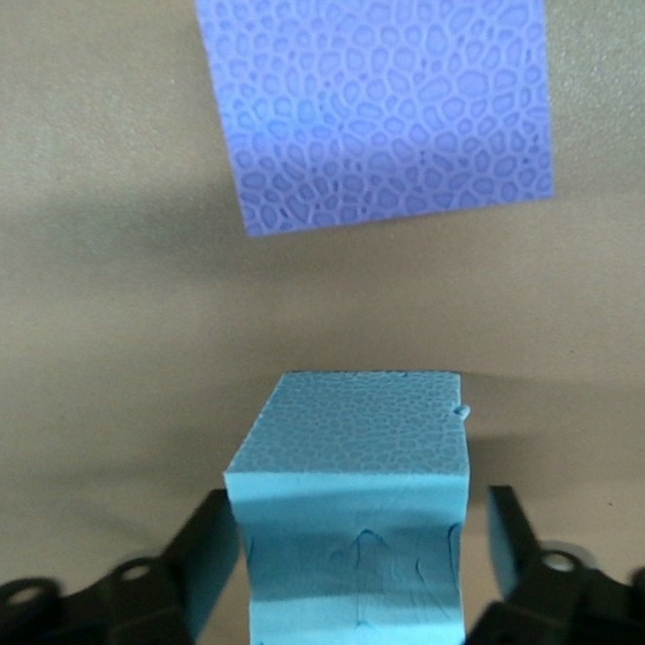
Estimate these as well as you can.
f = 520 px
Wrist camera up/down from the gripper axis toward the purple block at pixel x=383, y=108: up
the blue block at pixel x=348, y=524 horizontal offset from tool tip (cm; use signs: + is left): +0.1
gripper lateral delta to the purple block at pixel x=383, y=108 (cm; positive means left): -0.7
